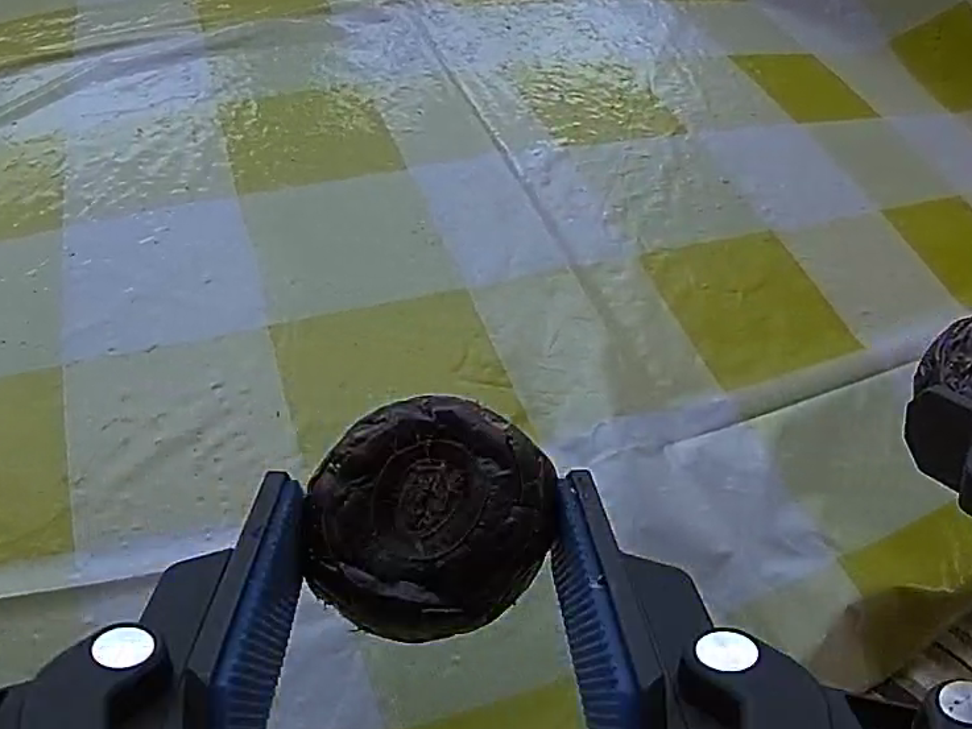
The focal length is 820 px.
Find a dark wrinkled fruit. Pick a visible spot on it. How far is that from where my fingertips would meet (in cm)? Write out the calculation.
Where the fingertips would meet: pixel (432, 512), depth ~ 13.1 cm
Dark wrinkled fruit: pixel (431, 514), depth ~ 11.5 cm
Ahead = object depth - fingertip depth = 11.5 - 13.1 = -1.6 cm
Right of the fingertips ~ 0.0 cm
Down from the fingertips ~ -0.4 cm
Distance = sqrt(ahead**2 + right**2 + down**2) = sqrt((-1.6)**2 + 0.0**2 + (-0.4)**2) = 1.6 cm
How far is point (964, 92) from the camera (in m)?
0.354
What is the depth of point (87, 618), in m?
0.157
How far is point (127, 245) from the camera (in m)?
0.236
